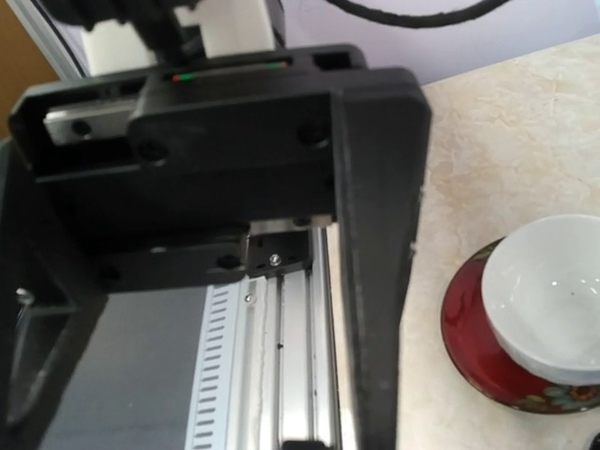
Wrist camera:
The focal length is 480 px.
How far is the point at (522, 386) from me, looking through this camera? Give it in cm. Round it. 29 cm.
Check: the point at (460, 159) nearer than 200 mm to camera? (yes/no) No.
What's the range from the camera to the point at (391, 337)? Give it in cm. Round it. 8 cm.
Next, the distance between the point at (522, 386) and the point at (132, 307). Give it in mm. 412 mm.
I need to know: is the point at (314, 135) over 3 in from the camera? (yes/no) Yes.
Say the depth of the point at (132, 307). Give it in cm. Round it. 53 cm.
